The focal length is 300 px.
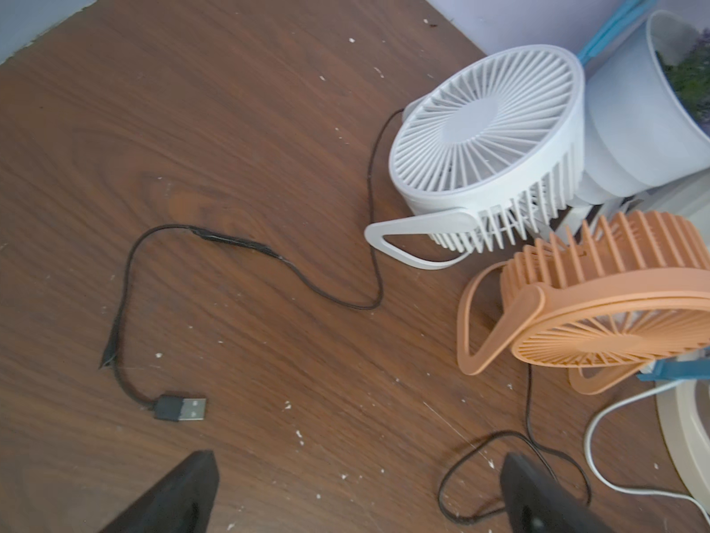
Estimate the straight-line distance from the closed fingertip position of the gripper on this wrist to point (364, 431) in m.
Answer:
0.15

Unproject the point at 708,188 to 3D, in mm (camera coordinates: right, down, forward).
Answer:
(300, -62, 257)

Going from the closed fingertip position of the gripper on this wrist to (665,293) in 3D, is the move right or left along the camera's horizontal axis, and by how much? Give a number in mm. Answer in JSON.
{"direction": "right", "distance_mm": 169}

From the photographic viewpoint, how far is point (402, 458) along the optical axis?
0.23m

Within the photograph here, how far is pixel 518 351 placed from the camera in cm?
24.4

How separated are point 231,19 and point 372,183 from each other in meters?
0.20

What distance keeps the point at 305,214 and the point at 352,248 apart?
5.1cm

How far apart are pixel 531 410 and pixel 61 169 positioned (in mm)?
427

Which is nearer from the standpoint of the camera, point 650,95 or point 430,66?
point 650,95

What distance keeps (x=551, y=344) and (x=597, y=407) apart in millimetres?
165

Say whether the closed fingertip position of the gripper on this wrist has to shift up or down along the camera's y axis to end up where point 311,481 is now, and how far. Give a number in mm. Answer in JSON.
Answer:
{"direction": "down", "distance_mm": 84}

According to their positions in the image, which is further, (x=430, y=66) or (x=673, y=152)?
(x=430, y=66)

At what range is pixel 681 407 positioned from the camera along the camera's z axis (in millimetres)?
316

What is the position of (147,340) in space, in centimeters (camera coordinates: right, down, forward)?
(-13.4, 4.5, 19.1)

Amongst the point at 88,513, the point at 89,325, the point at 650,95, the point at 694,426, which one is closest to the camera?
the point at 88,513

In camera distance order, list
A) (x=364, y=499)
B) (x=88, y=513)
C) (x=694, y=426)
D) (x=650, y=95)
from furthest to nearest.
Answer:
(x=694, y=426)
(x=650, y=95)
(x=364, y=499)
(x=88, y=513)

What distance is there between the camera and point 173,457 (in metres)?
0.18

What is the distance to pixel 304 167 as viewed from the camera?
282mm

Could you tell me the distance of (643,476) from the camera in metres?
0.30

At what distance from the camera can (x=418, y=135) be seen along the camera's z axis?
0.27m

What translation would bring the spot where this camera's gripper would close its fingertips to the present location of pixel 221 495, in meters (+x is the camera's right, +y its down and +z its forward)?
(-0.084, 0.078, 0.086)

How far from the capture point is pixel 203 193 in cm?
23.7

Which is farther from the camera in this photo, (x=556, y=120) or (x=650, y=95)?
(x=650, y=95)

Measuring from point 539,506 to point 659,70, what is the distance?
309 mm

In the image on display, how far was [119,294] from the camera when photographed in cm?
19.3

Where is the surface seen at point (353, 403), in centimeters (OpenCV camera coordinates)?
(-0.1, 10.1, 22.8)
